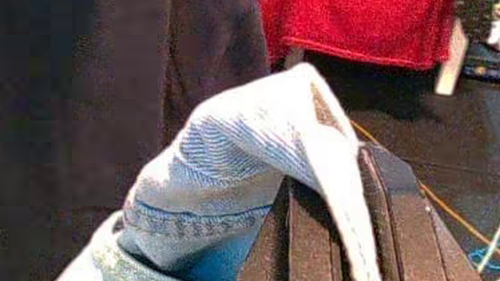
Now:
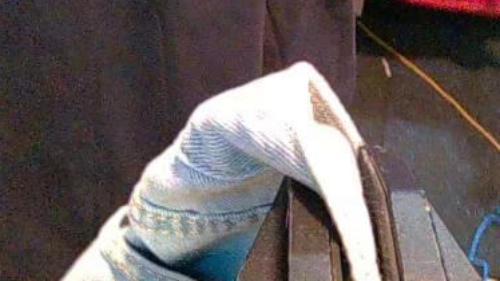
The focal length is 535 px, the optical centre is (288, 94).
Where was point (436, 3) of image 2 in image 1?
[369, 59]
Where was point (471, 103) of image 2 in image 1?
[406, 155]
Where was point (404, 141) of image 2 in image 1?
hidden
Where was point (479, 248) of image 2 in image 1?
out of view
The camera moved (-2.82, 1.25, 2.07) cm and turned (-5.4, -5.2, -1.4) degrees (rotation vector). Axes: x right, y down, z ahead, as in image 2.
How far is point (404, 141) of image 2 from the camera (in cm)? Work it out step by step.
Match in image 1: hidden, so can't triangulate
Estimated depth ~ 111.3 cm
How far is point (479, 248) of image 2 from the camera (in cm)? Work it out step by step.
Match in image 1: out of view, so can't triangulate
Estimated depth ~ 93.4 cm
